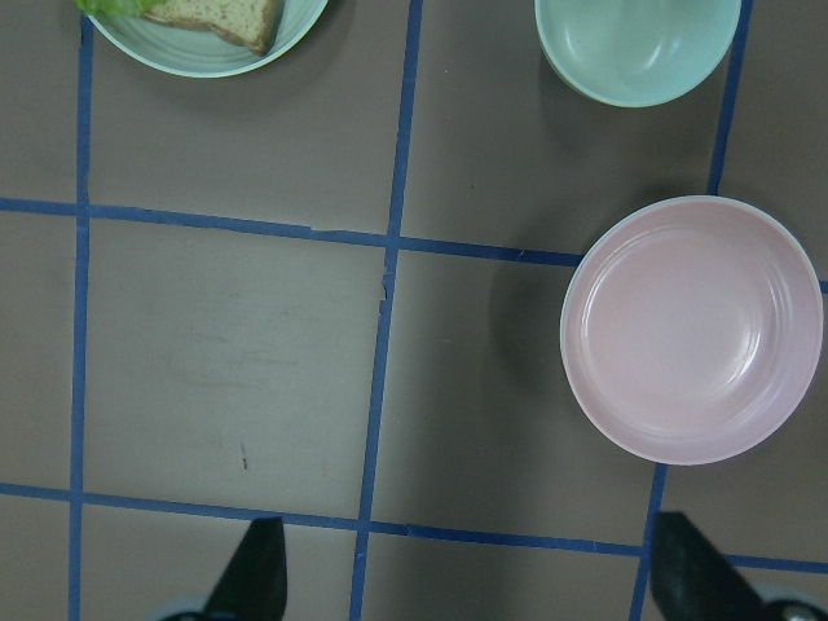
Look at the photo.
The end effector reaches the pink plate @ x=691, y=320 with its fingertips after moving 20 cm to the right, 2 cm up and 32 cm forward.
